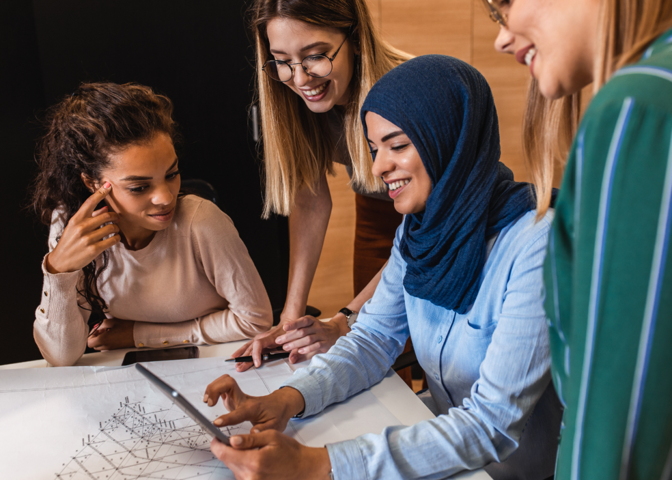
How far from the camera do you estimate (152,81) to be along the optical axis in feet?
7.84

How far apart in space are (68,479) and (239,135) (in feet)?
6.70

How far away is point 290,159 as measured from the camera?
4.91ft

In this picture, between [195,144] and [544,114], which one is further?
[195,144]

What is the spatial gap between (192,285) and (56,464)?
633mm

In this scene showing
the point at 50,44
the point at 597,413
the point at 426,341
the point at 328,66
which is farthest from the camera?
the point at 50,44

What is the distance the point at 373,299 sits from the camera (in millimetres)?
1146

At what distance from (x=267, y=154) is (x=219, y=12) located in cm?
130

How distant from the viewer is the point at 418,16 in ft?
9.34

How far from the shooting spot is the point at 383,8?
2.77 m

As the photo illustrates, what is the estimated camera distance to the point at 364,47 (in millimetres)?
1314

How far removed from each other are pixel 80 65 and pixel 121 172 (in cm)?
137

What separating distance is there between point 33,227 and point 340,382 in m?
1.81

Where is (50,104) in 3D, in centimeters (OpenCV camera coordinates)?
(-129, -61, 228)

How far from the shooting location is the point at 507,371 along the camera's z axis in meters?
0.78

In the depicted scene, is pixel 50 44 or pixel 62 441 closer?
pixel 62 441

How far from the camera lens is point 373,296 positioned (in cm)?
115

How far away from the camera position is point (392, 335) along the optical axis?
1.11 meters

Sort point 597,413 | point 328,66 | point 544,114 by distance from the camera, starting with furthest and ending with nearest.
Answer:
point 328,66
point 544,114
point 597,413

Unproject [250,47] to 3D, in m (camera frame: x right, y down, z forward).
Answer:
(-0.42, -0.95, 2.49)

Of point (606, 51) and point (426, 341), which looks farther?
point (426, 341)

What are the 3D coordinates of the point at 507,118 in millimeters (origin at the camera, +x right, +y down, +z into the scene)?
(1097, -777, 3219)

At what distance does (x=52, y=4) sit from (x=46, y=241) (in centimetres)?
106
